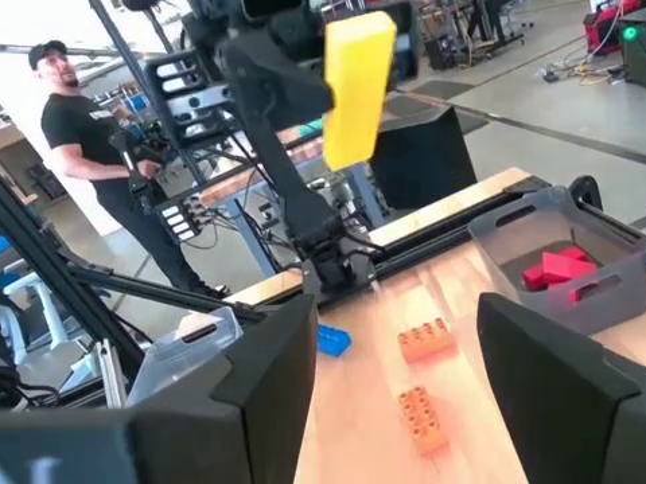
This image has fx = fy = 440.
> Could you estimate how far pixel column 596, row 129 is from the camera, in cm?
approx. 273.5 centimetres
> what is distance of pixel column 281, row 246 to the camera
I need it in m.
approx. 2.367 metres
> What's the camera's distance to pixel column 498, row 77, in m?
approx. 4.856 metres
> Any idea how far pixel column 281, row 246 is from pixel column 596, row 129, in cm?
approx. 222.2 centimetres
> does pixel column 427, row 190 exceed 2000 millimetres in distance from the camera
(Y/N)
Y
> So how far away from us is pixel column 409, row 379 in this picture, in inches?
approx. 19.5 inches
